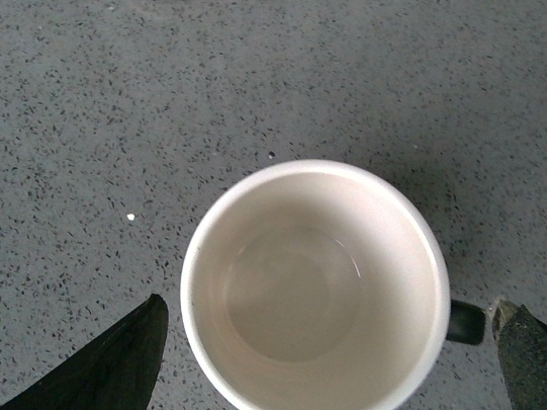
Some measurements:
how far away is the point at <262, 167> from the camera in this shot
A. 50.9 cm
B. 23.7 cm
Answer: B.
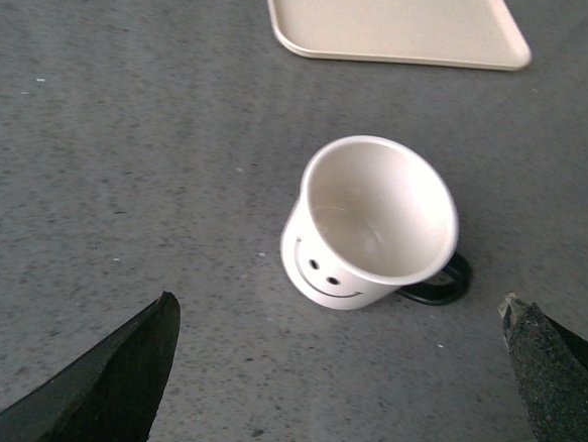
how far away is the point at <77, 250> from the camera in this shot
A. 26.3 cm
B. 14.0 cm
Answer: A.
